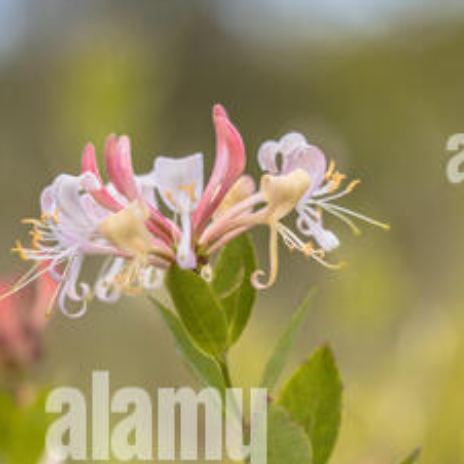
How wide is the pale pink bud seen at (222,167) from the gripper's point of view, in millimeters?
7 mm
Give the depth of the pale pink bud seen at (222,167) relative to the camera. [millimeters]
397 mm
